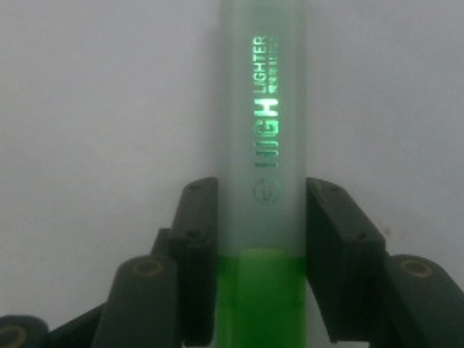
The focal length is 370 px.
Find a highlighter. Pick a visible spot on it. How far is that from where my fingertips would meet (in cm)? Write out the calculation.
Where the fingertips would meet: pixel (257, 204), depth ~ 11.2 cm
Highlighter: pixel (261, 174), depth ~ 8.3 cm
Ahead = object depth - fingertip depth = 8.3 - 11.2 = -2.9 cm
Right of the fingertips ~ -0.1 cm
Down from the fingertips ~ -0.8 cm
Straight-line distance = sqrt(ahead**2 + right**2 + down**2) = sqrt((-2.9)**2 + (-0.1)**2 + (-0.8)**2) = 3.0 cm
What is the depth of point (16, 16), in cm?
12.1
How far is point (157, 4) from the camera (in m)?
0.122
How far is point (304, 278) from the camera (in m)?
0.082
